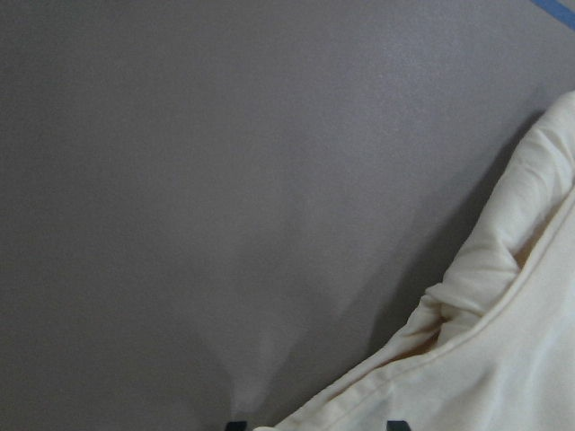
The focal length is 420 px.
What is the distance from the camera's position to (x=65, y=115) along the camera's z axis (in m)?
0.148

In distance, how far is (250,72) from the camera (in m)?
0.170

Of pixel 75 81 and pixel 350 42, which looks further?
pixel 350 42

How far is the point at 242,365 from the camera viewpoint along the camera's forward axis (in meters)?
0.159

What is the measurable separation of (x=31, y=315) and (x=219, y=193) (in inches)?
3.00

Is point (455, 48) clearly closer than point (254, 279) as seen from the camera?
No

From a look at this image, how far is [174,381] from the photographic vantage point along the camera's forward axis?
151 millimetres

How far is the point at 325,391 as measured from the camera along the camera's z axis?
16.2 centimetres

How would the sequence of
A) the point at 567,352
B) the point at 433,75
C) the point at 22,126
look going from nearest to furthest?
1. the point at 22,126
2. the point at 567,352
3. the point at 433,75

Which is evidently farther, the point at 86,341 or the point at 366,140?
the point at 366,140

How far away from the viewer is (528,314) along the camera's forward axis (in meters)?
0.160

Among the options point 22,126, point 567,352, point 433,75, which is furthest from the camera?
point 433,75

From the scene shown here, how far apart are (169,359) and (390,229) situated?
0.103m

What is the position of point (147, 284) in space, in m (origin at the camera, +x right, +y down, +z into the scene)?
(-0.051, 0.024, 0.152)

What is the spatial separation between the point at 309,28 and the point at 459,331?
5.41 inches

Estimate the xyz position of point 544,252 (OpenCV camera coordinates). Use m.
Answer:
(0.103, 0.014, 0.167)

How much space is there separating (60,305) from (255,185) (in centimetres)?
8.1

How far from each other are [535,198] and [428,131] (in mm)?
54

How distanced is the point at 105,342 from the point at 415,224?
0.436 feet

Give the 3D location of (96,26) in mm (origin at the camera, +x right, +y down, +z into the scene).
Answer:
(-71, -71, 154)

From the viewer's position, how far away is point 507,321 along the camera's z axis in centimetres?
15.6

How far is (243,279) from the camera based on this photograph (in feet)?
0.529

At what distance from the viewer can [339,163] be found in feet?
0.581
